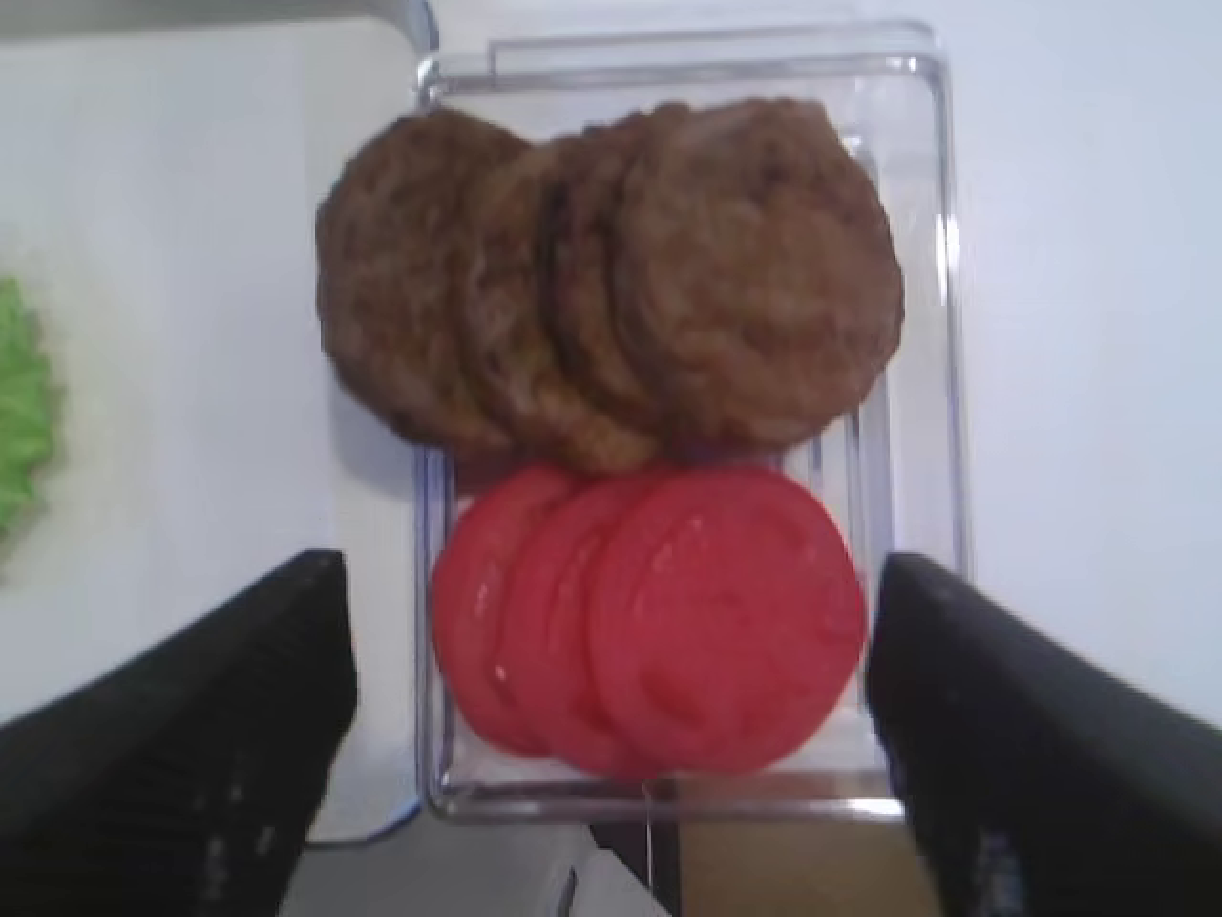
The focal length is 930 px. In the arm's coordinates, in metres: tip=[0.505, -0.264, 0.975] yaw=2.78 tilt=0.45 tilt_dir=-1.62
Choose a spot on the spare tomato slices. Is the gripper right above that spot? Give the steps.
Spare tomato slices: at (659, 612)
Spot straight below the gripper: (676, 551)
Offset right in the picture ~ -0.004 m
Offset up in the picture ~ -0.014 m
Picture right, in the arm's axes = (cos(yaw), sin(yaw)) = (cos(2.78), sin(2.78)) = (-0.935, 0.354)
Picture up, in the arm's axes = (-sin(yaw), cos(yaw)) = (-0.354, -0.935)
Move = offset right * picture right + offset up * picture up = -0.004 * (-0.935, 0.354) + (-0.014) * (-0.354, -0.935) = (0.009, 0.012) m
New position = tip + move = (0.505, -0.264) + (0.009, 0.012) = (0.514, -0.252) m
Length of the move = sqrt(0.009**2 + 0.012**2) = 0.015 m
Lined up (within 0.02 m)? 0.015 < 0.02, so yes
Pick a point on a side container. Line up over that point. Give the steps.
Side container: at (917, 289)
Spot straight below the gripper: (676, 551)
Offset right in the picture ~ 0.065 m
Offset up in the picture ~ 0.073 m
Picture right, in the arm's axes = (cos(yaw), sin(yaw)) = (cos(2.78), sin(2.78)) = (-0.935, 0.354)
Picture up, in the arm's axes = (-sin(yaw), cos(yaw)) = (-0.354, -0.935)
Move = offset right * picture right + offset up * picture up = 0.065 * (-0.935, 0.354) + 0.073 * (-0.354, -0.935) = (-0.087, -0.045) m
New position = tip + move = (0.505, -0.264) + (-0.087, -0.045) = (0.418, -0.309) m
Length of the move = sqrt((-0.087)**2 + (-0.045)**2) = 0.098 m
Lined up to begin with (within 0.02 m)? 0.098 >= 0.02, so no
